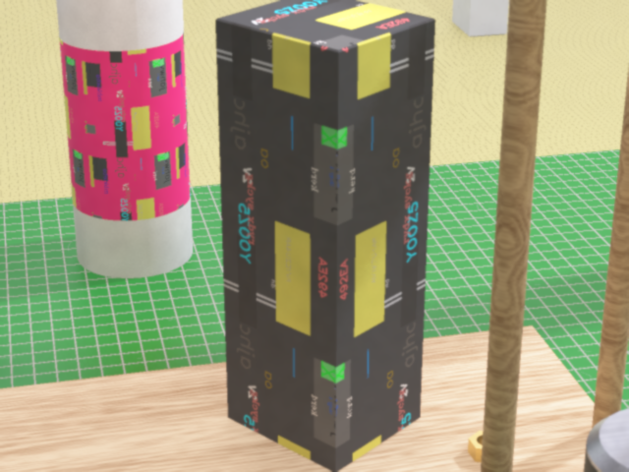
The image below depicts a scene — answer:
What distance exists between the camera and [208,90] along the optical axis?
3.205 m

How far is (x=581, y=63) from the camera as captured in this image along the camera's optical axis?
3.398 m

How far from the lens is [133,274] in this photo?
33.96 inches

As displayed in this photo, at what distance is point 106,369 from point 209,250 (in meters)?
0.162

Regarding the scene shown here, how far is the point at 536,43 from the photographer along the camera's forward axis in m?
0.488

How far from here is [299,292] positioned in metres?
0.640

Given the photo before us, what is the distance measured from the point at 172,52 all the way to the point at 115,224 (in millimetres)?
114

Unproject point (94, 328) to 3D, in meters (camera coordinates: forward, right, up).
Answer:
(0.803, -0.130, -0.055)

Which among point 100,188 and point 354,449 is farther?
point 100,188

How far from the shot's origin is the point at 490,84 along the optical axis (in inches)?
127.98

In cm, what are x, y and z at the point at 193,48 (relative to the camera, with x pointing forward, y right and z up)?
(351.2, -31.5, 48.5)

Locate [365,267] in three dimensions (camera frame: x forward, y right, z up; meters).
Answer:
(0.633, 0.024, -0.015)

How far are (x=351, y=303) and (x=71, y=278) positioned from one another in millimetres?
287

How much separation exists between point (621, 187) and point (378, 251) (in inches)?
4.63

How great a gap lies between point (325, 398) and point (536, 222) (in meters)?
0.337

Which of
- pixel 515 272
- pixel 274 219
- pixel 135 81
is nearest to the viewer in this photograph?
pixel 515 272

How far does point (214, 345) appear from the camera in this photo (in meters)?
0.785

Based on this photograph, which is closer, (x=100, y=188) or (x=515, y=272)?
(x=515, y=272)

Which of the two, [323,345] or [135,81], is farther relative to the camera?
[135,81]

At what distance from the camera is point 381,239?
637 mm

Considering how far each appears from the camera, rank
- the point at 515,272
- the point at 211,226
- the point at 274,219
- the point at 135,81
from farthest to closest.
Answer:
the point at 211,226 > the point at 135,81 > the point at 274,219 > the point at 515,272

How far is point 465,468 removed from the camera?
2.195 ft

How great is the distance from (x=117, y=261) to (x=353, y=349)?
26.0 cm
